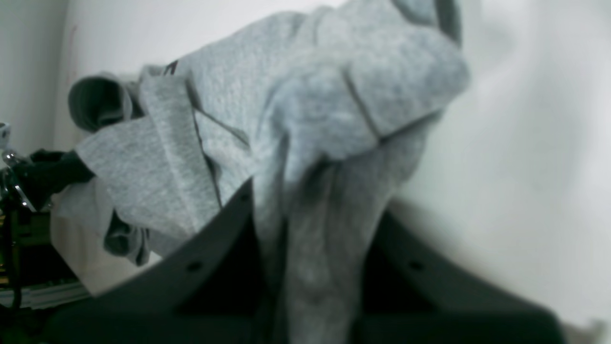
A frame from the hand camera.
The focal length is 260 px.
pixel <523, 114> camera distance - 99mm
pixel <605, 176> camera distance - 86mm
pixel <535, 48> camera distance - 97mm
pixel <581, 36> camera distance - 89mm
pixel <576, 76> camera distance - 90mm
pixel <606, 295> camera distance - 85mm
